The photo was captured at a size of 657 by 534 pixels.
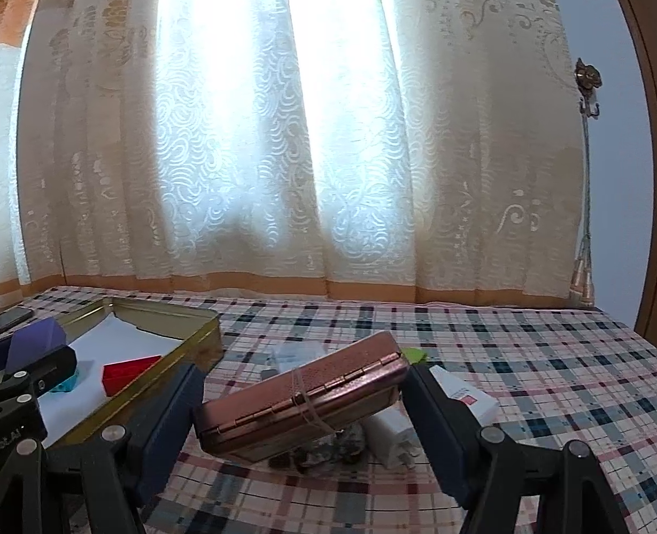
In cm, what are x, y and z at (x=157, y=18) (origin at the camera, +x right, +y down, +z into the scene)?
(-29.6, -46.0, 40.9)

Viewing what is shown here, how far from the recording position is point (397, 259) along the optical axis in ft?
1.660

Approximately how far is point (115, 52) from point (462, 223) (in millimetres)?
707

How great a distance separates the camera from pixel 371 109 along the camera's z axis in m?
0.438

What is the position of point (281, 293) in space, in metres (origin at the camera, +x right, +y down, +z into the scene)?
(-0.079, 0.044, 0.546)

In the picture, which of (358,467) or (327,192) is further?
(327,192)

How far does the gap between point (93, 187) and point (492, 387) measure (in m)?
0.721

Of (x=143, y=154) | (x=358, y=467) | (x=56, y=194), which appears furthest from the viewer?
(x=56, y=194)

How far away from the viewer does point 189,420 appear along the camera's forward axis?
0.307 ft

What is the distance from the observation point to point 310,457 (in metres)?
0.183

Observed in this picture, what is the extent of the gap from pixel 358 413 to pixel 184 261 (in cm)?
50.9

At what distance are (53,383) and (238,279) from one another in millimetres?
446

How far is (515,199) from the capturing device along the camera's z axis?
17.83 inches

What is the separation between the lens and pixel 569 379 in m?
0.282

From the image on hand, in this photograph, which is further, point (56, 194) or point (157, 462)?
point (56, 194)

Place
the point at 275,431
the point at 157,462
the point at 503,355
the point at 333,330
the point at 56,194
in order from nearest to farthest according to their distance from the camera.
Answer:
the point at 157,462 < the point at 275,431 < the point at 503,355 < the point at 333,330 < the point at 56,194

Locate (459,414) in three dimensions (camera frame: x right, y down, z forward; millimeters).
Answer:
(37, 40, 80)

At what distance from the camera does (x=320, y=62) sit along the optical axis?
16.85 inches

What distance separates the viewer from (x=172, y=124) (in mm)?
459

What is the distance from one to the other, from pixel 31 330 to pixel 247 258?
1.374 feet

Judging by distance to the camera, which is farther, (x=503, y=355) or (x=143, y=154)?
(x=143, y=154)

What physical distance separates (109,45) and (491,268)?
32.26 inches

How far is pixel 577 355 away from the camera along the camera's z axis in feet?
1.078
